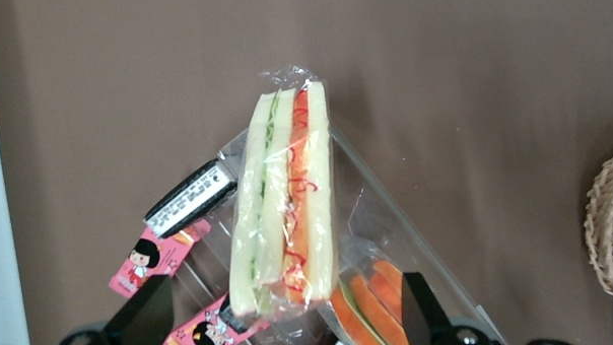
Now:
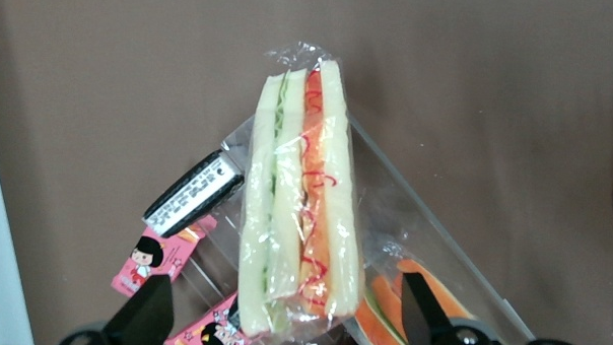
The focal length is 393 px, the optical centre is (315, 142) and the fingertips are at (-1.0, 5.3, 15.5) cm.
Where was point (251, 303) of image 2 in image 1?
[240, 288]
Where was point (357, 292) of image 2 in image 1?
[331, 281]
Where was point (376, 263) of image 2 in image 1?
[355, 265]
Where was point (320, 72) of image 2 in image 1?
[307, 92]
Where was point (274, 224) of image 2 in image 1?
[262, 223]
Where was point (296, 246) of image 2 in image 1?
[280, 241]
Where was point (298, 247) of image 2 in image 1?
[282, 242]
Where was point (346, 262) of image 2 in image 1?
[322, 255]
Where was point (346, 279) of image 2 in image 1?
[322, 269]
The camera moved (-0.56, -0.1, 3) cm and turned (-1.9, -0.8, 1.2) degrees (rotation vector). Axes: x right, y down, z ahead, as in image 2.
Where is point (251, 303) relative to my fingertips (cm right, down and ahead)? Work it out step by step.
Same point in image 1: (240, 288)
Lens distortion: small
With the camera's turn undone = (240, 288) rotated by (1.9, 0.8, -1.2) degrees = (249, 274)
Disparity in y = 274 - 303 = -29 px
Pixels from centre = 274 - 142 = 132 px
Depth = (focal length * move down - pixels from centre * move ahead) / disparity = (393 * (-0.1) - 132 * 3) / (-29) = (-39.3 - 396) / (-29) = -435.3 / (-29) = 15.0 cm
Right of the camera = (x - centre x) * depth / focal length = (251 - 315) * 15.0 / 393 = -2.4 cm
Down from the camera = (y - centre y) * depth / focal length = (303 - 142) * 15.0 / 393 = 6.1 cm
From the fingertips = (right, down, depth) - fingertips = (-2.4, 6.1, 15.0) - (-1.0, 5.3, 15.5) = (-1.4, 0.8, -0.5) cm
Would the fingertips close on that exact spot? yes
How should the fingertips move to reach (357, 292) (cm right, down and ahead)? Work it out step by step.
Same point in image 1: (331, 281)
Lens distortion: small
With the camera's turn undone = (331, 281) rotated by (1.9, 0.8, -1.2) degrees = (339, 266)
Disparity in y = 266 - 292 = -26 px
Pixels from centre = 266 - 142 = 124 px
Depth = (focal length * move down - pixels from centre * move ahead) / disparity = (393 * (-0.1) - 124 * 3) / (-26) = (-39.3 - 372) / (-26) = -411.3 / (-26) = 15.8 cm
Right of the camera = (x - centre x) * depth / focal length = (357 - 315) * 15.8 / 393 = 1.7 cm
Down from the camera = (y - centre y) * depth / focal length = (292 - 142) * 15.8 / 393 = 6.0 cm
From the fingertips = (right, down, depth) - fingertips = (1.7, 6.0, 15.8) - (-1.0, 5.3, 15.5) = (2.7, 0.7, 0.3) cm
Would the fingertips close on that exact spot? maybe
